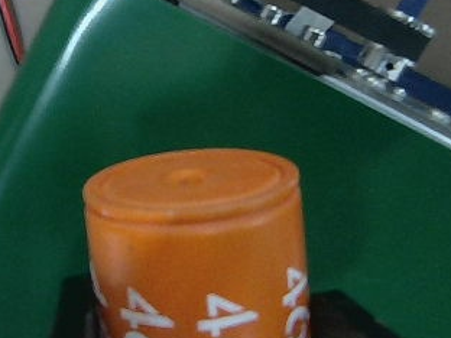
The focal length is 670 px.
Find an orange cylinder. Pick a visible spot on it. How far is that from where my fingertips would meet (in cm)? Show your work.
Where the fingertips would meet: pixel (204, 313), depth ≈ 16.0 cm
Orange cylinder: pixel (195, 230), depth ≈ 12.0 cm
Ahead = object depth - fingertip depth = 12.0 - 16.0 = -4.0 cm
Right of the fingertips ≈ -0.5 cm
Down from the fingertips ≈ -2.9 cm
Distance = √(ahead² + right² + down²) = √((-4.0)² + (-0.5)² + (-2.9)²) = 5.0 cm
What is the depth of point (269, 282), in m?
0.125
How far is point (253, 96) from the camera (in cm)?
19.4
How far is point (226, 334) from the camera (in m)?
0.130
